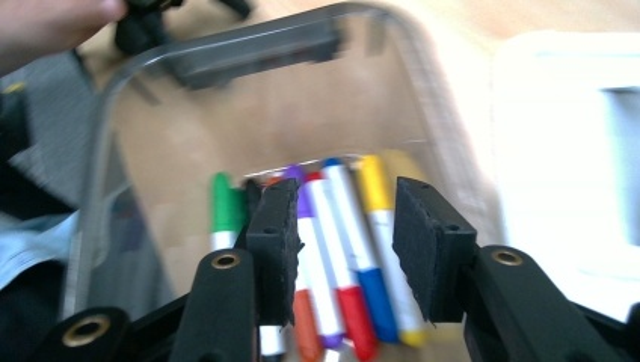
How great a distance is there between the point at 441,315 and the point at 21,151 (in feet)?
4.80

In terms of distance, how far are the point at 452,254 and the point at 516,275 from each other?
0.01 metres

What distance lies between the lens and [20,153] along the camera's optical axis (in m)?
1.10

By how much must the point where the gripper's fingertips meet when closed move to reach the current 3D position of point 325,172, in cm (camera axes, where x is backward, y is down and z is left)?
(-13.9, -1.3, 0.4)

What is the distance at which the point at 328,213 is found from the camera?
0.24m

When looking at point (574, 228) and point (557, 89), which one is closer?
point (574, 228)

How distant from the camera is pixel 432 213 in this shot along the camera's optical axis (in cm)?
8.1

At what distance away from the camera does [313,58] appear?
7.34 inches

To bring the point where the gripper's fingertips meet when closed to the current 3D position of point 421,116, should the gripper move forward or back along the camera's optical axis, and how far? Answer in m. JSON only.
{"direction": "forward", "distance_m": 0.029}

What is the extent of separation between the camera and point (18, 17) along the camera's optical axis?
26.3 cm

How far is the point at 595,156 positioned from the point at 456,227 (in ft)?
0.78

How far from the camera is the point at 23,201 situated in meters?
0.43

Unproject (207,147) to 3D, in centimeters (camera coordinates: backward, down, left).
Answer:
(-29.9, -3.1, 10.2)

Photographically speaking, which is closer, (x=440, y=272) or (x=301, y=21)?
(x=440, y=272)

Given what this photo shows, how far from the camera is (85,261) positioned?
13.2 centimetres

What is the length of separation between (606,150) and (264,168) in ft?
0.85

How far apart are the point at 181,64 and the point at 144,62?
0.02 meters

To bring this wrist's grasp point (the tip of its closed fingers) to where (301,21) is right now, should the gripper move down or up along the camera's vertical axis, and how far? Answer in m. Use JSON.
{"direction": "up", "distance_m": 0.090}

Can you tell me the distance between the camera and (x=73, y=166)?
3.466 feet

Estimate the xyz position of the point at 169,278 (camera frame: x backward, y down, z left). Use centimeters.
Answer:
(-25.8, 7.7, 11.8)

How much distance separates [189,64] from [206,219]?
0.14 meters

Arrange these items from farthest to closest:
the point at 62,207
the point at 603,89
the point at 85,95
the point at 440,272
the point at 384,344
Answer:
the point at 85,95 → the point at 62,207 → the point at 603,89 → the point at 384,344 → the point at 440,272

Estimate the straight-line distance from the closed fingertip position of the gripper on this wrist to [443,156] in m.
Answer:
0.05

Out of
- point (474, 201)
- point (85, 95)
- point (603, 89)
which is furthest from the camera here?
point (85, 95)

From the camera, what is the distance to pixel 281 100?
12.11 inches

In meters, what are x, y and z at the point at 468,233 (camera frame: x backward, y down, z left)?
(-0.073, 0.012, -0.033)

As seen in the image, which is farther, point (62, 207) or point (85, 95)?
point (85, 95)
